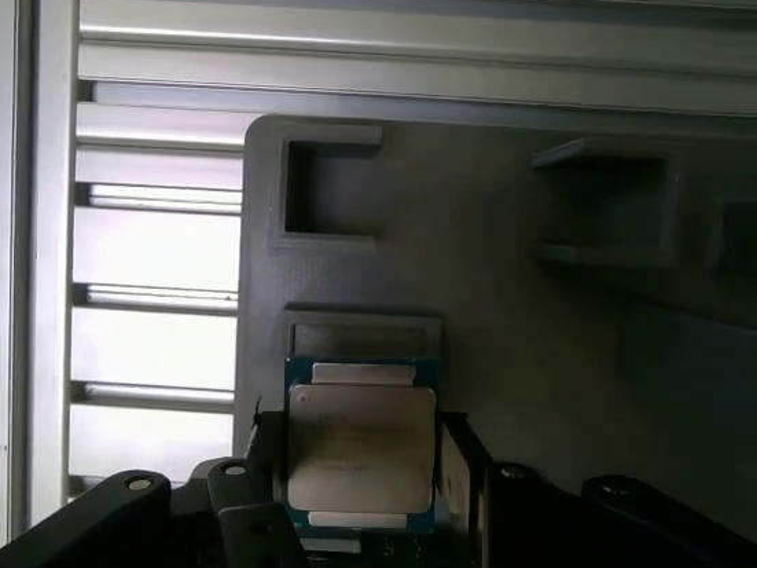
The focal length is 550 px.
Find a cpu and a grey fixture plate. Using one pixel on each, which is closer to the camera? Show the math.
Cpu: at (362, 444), depth ≈ 15.6 cm
Grey fixture plate: at (496, 286), depth ≈ 20.5 cm
Comparison: 15.6 < 20.5
Closer to the camera: cpu
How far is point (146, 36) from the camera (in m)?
0.21
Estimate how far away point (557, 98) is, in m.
0.21
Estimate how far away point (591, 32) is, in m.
0.20
